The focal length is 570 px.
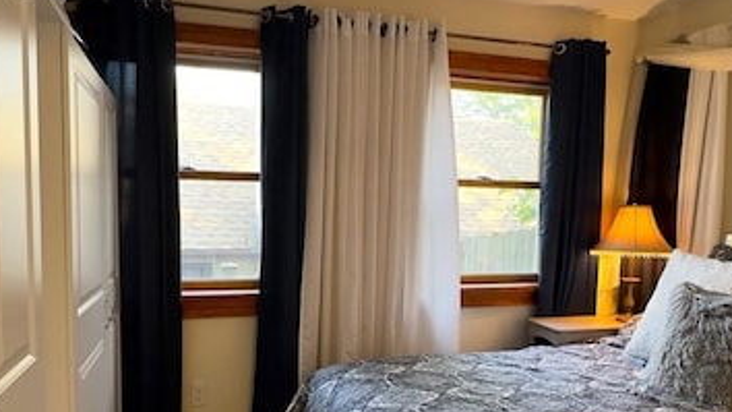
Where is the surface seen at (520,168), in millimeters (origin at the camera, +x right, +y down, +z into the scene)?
(830, -190, 3205)

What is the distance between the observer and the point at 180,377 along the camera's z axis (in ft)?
8.11

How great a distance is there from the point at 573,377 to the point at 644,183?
1.55m

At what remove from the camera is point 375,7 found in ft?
9.28

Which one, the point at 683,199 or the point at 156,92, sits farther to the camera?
the point at 683,199

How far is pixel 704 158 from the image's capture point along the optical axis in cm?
297

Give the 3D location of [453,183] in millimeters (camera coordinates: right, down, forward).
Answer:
(424, -101, 2861)

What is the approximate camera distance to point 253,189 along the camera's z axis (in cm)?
273

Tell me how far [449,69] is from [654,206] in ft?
4.32

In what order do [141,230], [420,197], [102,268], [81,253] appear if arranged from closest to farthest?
[81,253] < [102,268] < [141,230] < [420,197]

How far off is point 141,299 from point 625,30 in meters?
2.87

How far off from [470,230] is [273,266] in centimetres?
113

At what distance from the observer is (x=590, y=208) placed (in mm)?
3126

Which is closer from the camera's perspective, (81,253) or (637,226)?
(81,253)

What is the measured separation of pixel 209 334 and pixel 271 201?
686mm

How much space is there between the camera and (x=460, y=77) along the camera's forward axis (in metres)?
3.02

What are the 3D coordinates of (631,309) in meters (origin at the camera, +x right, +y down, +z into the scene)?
(1.43, 0.57, 3.15)

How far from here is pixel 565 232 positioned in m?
3.09

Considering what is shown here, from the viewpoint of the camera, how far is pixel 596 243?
3151mm

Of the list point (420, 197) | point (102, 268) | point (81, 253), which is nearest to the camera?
point (81, 253)

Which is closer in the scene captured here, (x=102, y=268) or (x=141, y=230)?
(x=102, y=268)

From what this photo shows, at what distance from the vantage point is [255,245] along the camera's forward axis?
272 cm

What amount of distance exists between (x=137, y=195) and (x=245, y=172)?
52 cm
